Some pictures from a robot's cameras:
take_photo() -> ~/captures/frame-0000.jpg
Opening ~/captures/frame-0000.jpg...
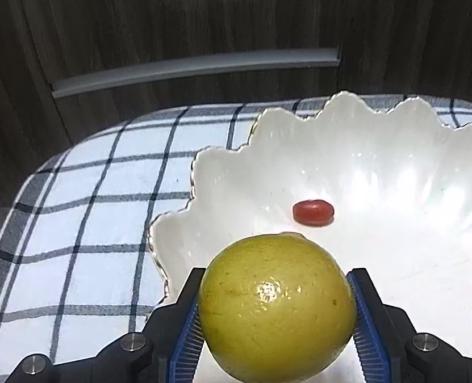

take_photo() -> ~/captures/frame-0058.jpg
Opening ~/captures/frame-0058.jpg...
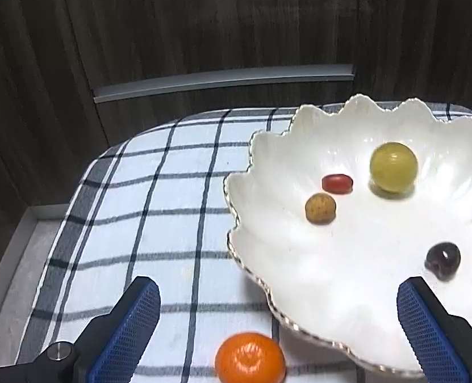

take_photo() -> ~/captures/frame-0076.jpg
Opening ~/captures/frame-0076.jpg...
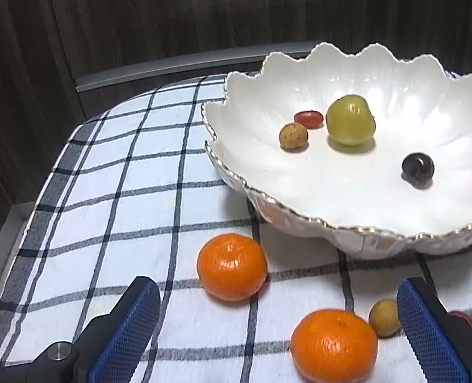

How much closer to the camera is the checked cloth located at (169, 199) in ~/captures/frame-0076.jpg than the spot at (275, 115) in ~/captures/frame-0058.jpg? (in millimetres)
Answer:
152mm
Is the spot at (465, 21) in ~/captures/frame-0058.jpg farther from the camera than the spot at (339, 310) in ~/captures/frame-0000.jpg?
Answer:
Yes
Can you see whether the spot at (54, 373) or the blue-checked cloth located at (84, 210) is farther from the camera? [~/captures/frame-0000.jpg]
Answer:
The blue-checked cloth located at (84, 210)
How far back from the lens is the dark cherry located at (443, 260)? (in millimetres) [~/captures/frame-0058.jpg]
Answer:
Approximately 233mm
